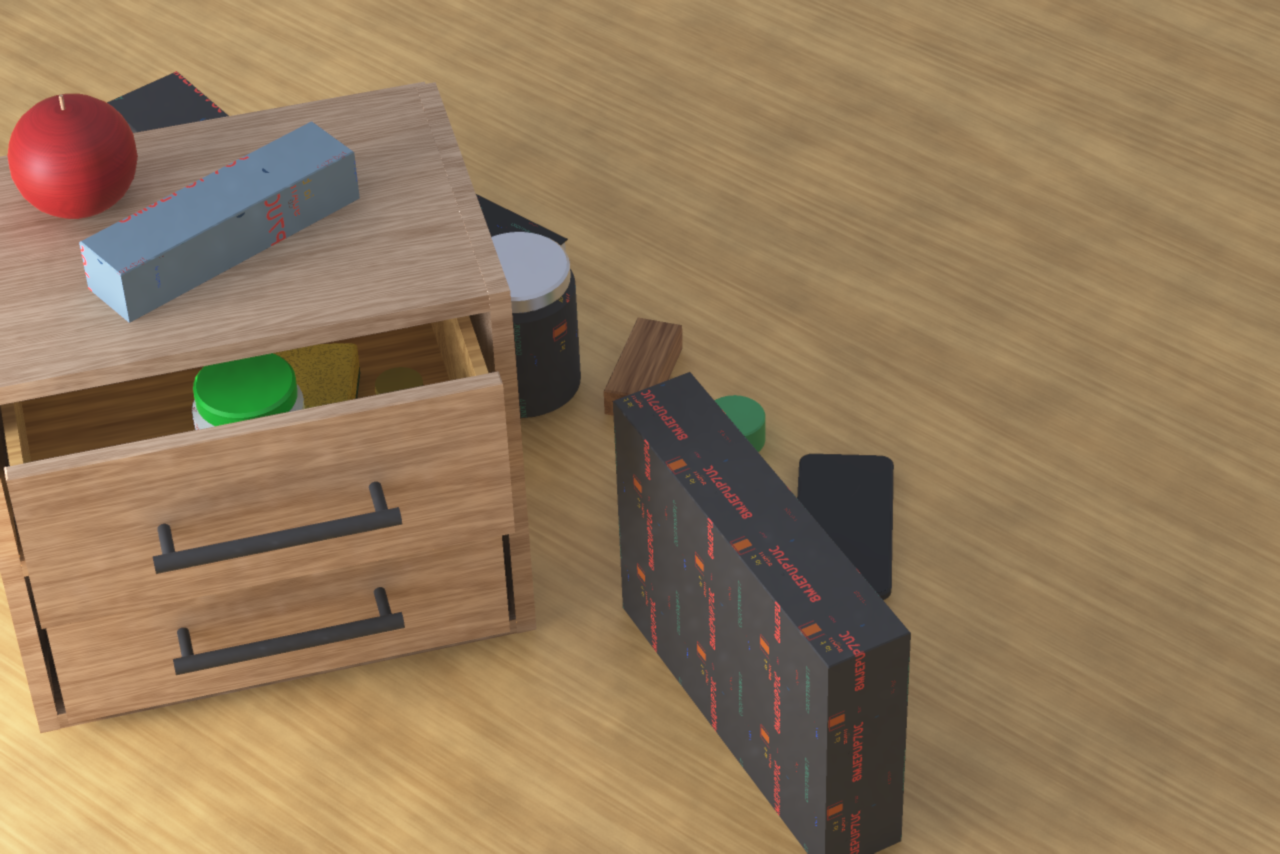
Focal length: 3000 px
Checking: how far is the phone at pixel (x=853, y=509) from my camera right now? Use centimetres.
Its depth is about 213 cm.

In this picture, how far from the camera is the spot at pixel (x=1, y=143)? Use centimetres.
About 249 cm.

In this image, is the block at pixel (x=644, y=359) over 390 cm away from the camera?
Nope

How far is the spot at pixel (x=349, y=392) located from the box at pixel (x=762, y=620)? Use centimetres.
33 cm

